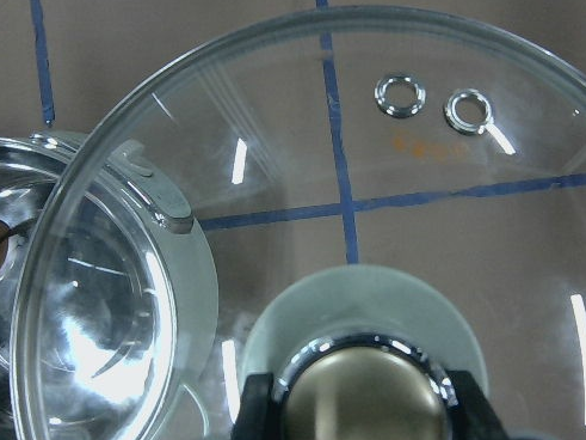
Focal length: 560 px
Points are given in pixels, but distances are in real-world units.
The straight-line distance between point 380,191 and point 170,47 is 21.6 centimeters.
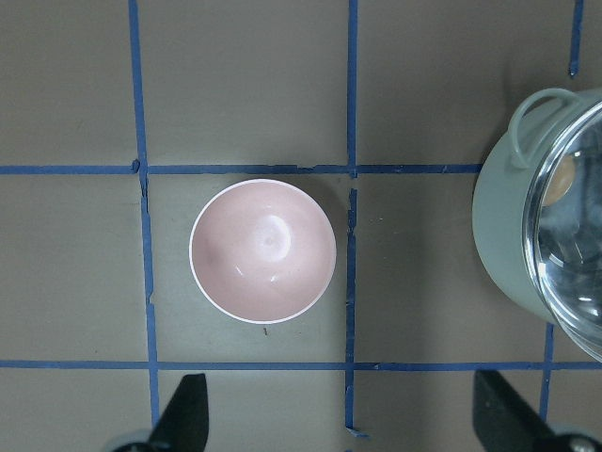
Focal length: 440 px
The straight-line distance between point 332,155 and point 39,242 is 35.8 centimeters.
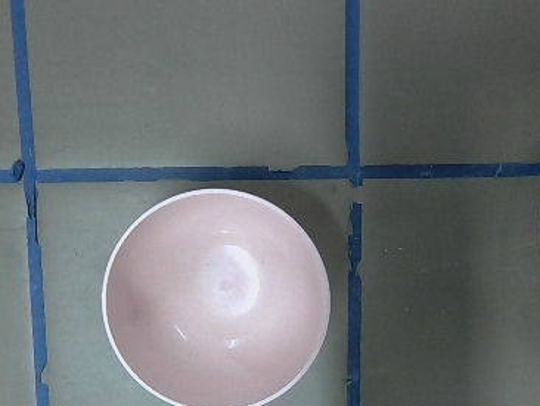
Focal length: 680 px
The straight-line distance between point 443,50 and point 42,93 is 29.0 centimeters.
